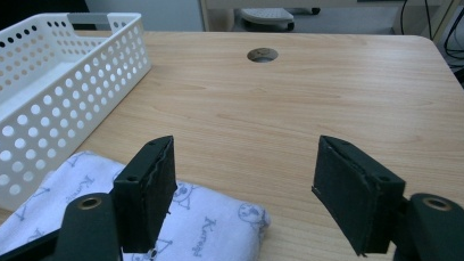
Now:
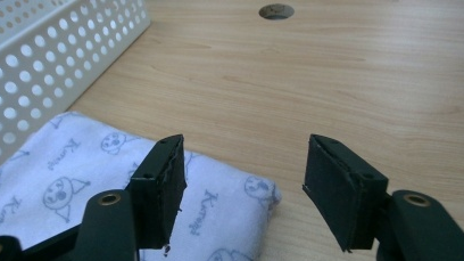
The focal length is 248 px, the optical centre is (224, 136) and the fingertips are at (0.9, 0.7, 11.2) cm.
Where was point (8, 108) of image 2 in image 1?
[29, 150]
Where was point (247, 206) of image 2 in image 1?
[241, 229]
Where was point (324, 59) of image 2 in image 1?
[305, 97]
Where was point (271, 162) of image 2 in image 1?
[261, 190]
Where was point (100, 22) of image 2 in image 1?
[108, 70]
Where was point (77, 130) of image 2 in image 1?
[91, 168]
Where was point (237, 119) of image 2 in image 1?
[230, 152]
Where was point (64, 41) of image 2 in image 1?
[78, 89]
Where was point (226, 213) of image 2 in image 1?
[223, 236]
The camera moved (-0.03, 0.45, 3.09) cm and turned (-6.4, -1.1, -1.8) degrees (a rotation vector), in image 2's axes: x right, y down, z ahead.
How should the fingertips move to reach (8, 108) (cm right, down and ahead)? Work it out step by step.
Same point in image 1: (29, 150)
Lens distortion: small
Without the rotation = (29, 150) rotated by (6.4, 1.1, 1.8) degrees = (36, 116)
Parallax in x = 36 − 8 = 28 px
Pixels from centre = 36 − 224 = -188 px
Depth = (focal length × move right − pixels from centre × move ahead) ÷ parallax = (248 × (-0.03) − (-188) × 3.09) ÷ 28 = (-7.44 − (-580.92)) ÷ 28 = 573.48 ÷ 28 = 20.5 cm
Right of the camera ≈ -18.1 cm
Down from the camera ≈ -2.3 cm
Offset = (right, down, depth) − fingertips = (-18.1, -2.3, 20.5) − (0.9, 0.7, 11.2) = (-19.0, -3.0, 9.3) cm
Between the fingers? no
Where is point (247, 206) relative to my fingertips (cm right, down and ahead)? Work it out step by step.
Same point in image 1: (241, 229)
Lens distortion: small
Without the rotation = (241, 229) rotated by (6.4, 1.1, 1.8) degrees = (243, 199)
Parallax in y = 199 − 206 = -7 px, too small to triangulate
Depth ≈ 13.7 cm
Right of the camera = (x − centre x) × depth ÷ focal length = (247 − 224) × 13.7 ÷ 248 = 1.3 cm
Down from the camera = (y − centre y) × depth ÷ focal length = (206 − 136) × 13.7 ÷ 248 = 3.9 cm
Offset = (right, down, depth) − fingertips = (1.3, 3.9, 13.7) − (0.9, 0.7, 11.2) = (0.4, 3.2, 2.5) cm
Between the fingers? no
